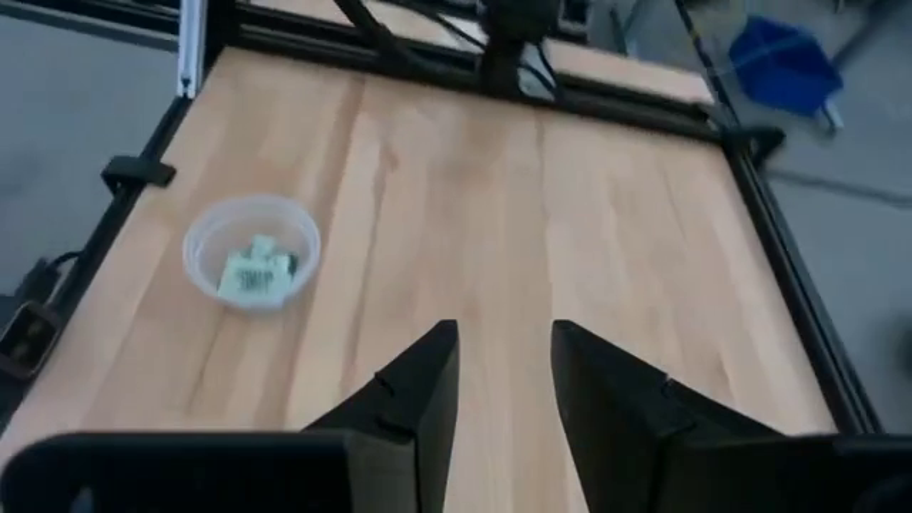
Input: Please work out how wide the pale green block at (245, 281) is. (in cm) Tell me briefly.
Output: Best guess: 5.8 cm.
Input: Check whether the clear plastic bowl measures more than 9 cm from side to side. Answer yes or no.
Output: Yes
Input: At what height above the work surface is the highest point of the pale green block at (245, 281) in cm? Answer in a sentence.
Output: It reaches 1.6 cm.
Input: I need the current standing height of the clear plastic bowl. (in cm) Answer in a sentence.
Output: I'd say 3.6 cm.
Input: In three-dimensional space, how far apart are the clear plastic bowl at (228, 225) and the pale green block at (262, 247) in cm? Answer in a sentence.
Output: That's roughly 5.0 cm.
